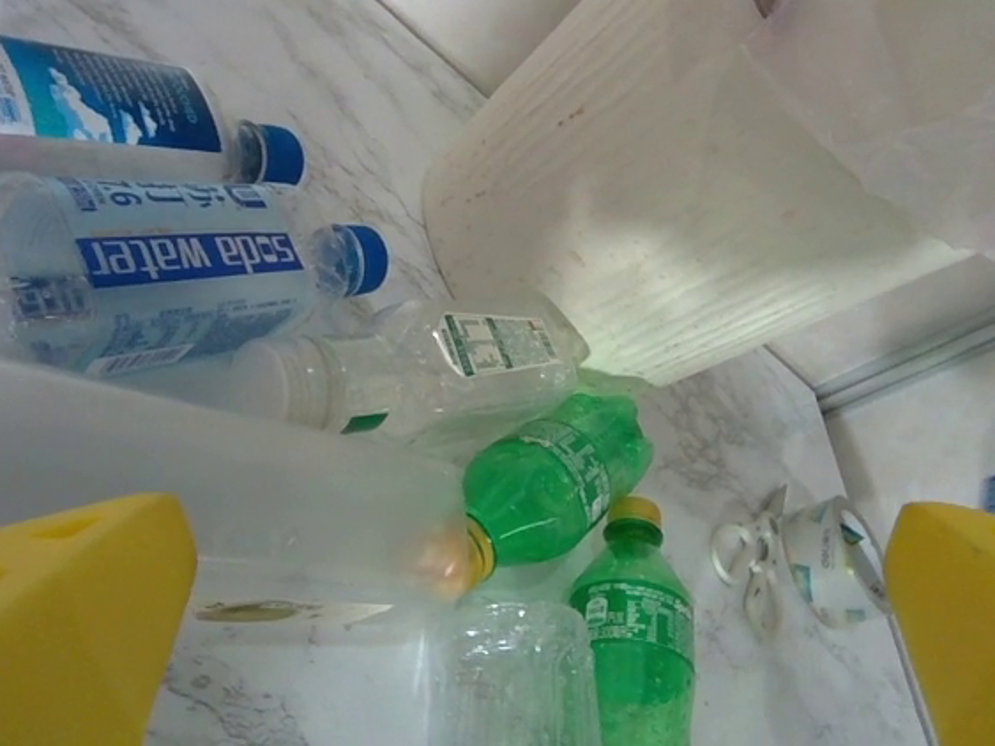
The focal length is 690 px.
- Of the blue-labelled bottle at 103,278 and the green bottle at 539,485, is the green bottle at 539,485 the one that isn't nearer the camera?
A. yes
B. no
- A
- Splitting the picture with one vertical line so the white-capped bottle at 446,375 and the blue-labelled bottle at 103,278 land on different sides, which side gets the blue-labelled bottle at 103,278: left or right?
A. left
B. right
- A
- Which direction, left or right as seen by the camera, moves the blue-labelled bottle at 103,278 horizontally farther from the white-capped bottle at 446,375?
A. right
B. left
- B
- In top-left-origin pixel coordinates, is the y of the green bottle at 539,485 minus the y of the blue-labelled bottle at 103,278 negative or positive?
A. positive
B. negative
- A
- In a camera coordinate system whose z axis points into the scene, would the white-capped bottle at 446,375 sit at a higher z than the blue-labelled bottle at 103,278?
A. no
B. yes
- B
